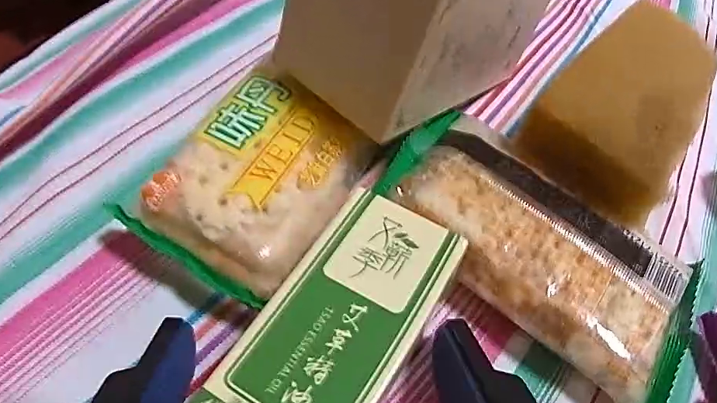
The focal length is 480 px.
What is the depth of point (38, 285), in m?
0.130
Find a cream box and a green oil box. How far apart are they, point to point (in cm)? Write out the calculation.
Cream box: at (412, 24), depth ≈ 11.1 cm
Green oil box: at (330, 350), depth ≈ 9.2 cm
Gap in the image plane ≈ 7.7 cm
Depth gap = 11.1 − 9.2 = 1.9 cm
Distance = √(gap in the image plane² + depth gap²) = √(7.7² + 1.9²) = 7.9 cm
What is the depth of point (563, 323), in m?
0.107
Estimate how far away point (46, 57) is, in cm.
19.1
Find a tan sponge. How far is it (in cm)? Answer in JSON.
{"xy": [618, 117], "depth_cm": 11.6}
